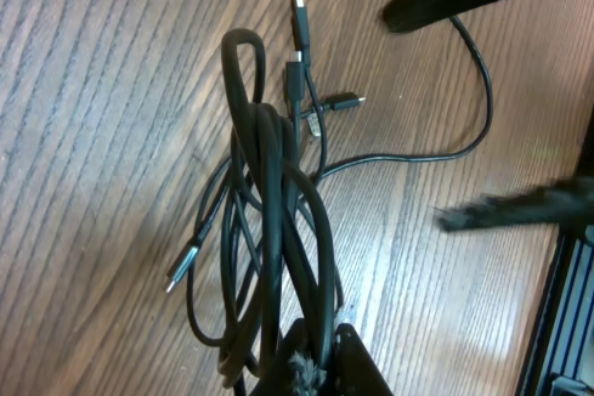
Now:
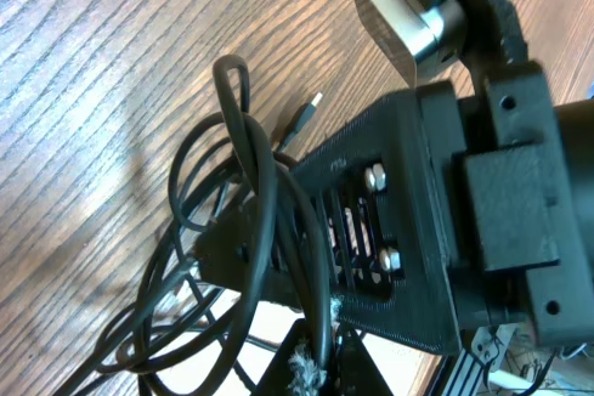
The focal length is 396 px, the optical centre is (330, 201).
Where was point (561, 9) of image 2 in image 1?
out of view
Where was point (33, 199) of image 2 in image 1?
[109, 181]
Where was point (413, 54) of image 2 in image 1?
out of view
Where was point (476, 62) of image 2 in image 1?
out of view
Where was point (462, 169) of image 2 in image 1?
moved
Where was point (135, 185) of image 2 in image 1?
[192, 145]
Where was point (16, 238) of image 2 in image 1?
[107, 218]
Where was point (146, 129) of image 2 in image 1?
[186, 89]
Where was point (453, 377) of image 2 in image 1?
[572, 270]
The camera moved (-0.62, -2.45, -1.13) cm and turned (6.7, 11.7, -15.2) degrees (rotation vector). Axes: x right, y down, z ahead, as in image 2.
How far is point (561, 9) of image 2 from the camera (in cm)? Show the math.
In image 1: out of view, so can't triangulate
Depth ≈ 56.3 cm
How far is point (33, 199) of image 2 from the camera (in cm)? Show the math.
In image 1: (109, 181)
Lens distortion: small
Corrected for the turn = (109, 181) rotated by (-6.7, -11.7, 15.2) degrees = (0, 150)
Disparity in y = 150 − 199 = -49 px
Pixels from centre = 150 − 201 = -51 px
Depth = (focal length × move down − pixels from centre × move ahead) / disparity = (396 × (-2.45) − (-51) × (-1.13)) / (-49) = (-970.2 − 57.63) / (-49) = -1027.83 / (-49) = 21.0 cm
